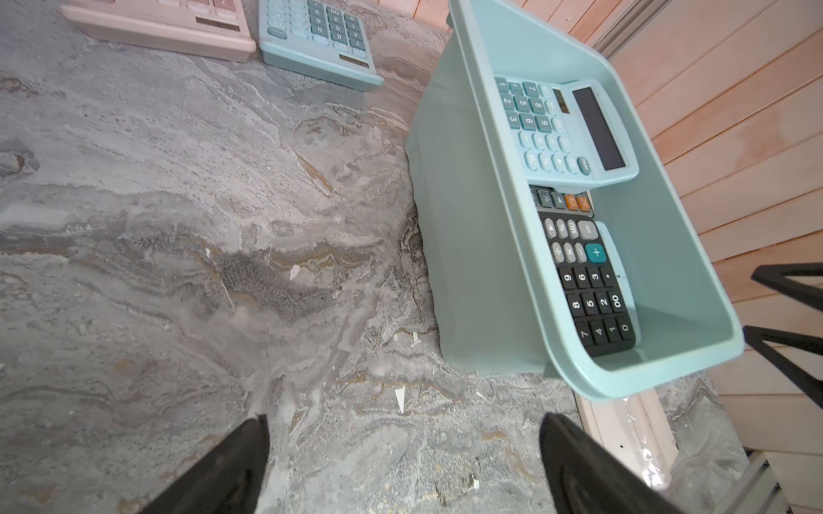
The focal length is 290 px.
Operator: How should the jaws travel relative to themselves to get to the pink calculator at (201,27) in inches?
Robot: 6.7 inches left, 5.7 inches up and 9.4 inches forward
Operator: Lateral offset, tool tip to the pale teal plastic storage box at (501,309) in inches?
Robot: 2.3 inches right
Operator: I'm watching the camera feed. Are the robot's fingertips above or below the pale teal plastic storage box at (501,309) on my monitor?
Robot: below
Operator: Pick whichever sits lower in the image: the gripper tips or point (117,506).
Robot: point (117,506)
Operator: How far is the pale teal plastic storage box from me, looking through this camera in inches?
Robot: 6.9 inches
